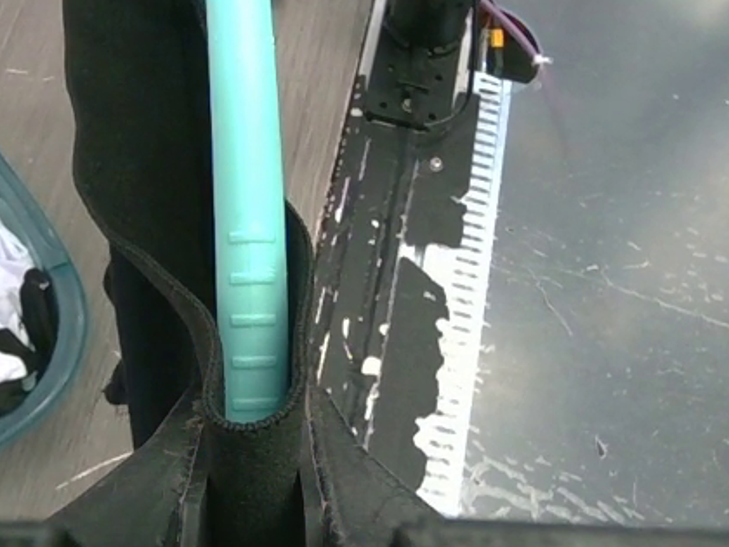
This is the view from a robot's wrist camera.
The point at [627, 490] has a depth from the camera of 53 centimeters.
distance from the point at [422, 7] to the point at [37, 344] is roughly 39 centimeters
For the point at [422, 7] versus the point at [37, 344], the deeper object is the point at [422, 7].
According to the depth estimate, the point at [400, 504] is 9 centimeters from the camera.
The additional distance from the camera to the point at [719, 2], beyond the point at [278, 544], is 64 centimeters.
